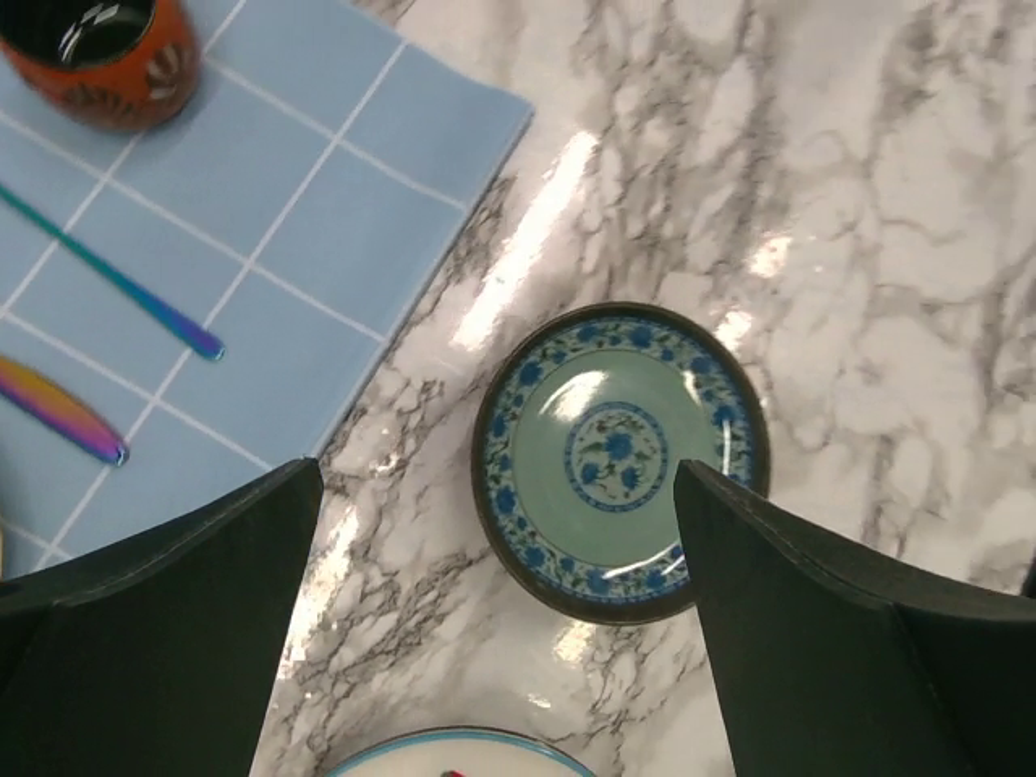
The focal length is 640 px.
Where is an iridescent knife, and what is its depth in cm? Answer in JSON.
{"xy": [34, 392], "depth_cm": 29.8}
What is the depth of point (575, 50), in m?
0.365
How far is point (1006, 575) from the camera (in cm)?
36.7
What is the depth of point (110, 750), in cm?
7.6
